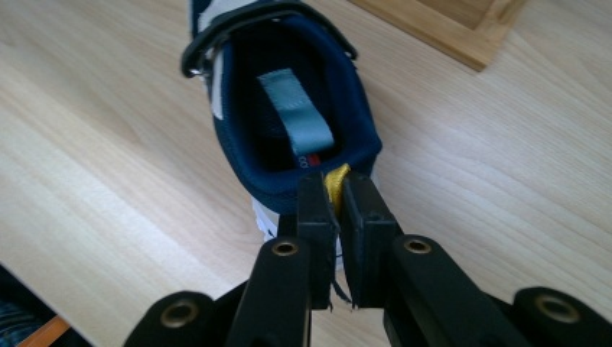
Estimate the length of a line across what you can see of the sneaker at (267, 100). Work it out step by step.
Real span ~ 7.2 cm
Endpoints: (215, 127), (354, 58)
Span in the image = sqrt((354 - 215)**2 + (127 - 58)**2) = 155 px
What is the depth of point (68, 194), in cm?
22.6
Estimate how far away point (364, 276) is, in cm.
7.7
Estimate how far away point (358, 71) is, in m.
0.23
